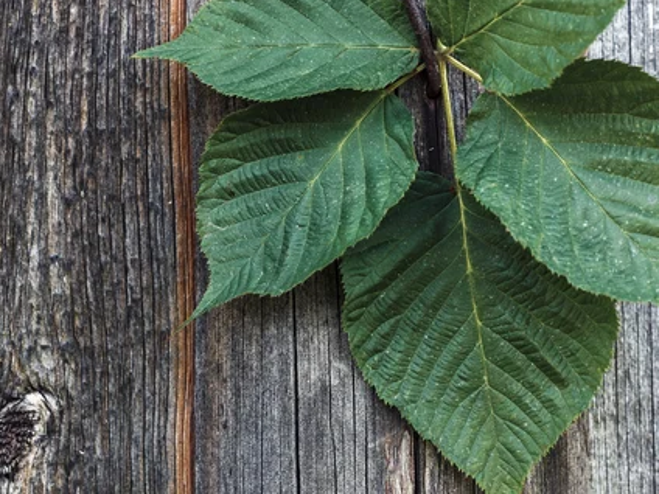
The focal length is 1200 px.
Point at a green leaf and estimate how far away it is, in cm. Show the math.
Position in the image: (299, 34)
Edges: (140, 53), (407, 25)
Span in pixels = sqrt((407 - 140)^2 + (53 - 25)^2) = 268 px
Physical span: about 7.5 cm
Distance from the camera = focal length * physical span / span in pixels = 1200 * 7.5 / 268 = 33.6 cm
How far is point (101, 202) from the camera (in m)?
0.352
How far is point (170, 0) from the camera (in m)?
0.356
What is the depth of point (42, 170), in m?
0.354
